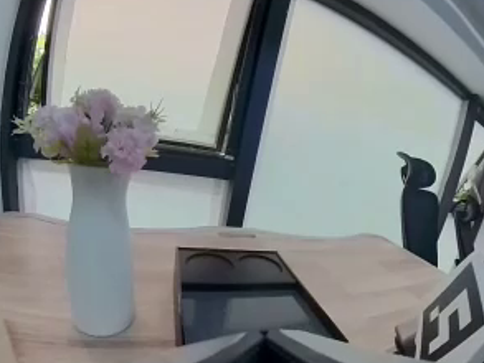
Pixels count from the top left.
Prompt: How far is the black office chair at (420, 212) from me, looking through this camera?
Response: around 107.5cm

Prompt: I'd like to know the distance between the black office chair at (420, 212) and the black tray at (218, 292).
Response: around 110.2cm

